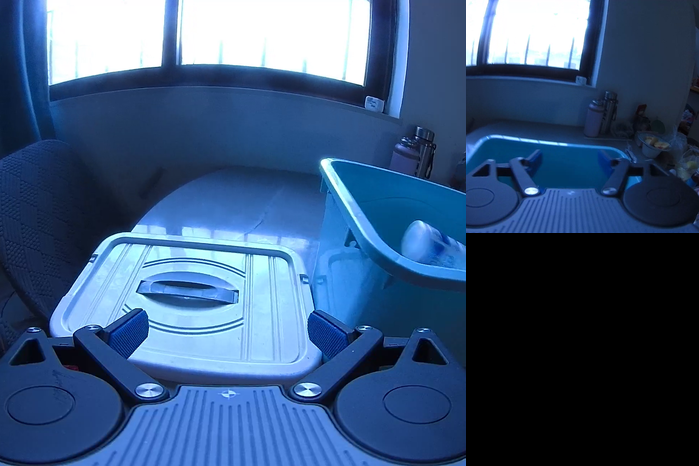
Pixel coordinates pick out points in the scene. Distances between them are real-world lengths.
How long would a straight line from point 568,110 to point 571,112 be?
Answer:
0.7 inches or so.
quick check: point 521,143 or point 522,176 closer to cam?
Answer:
Point 522,176 is nearer.
Say which is nearer to the lens: point 664,80 or point 620,45.
Answer:
Point 620,45 is closer.
In this picture, how far from the camera is point 571,112?
Answer:
Somewhere near 26.5 inches.
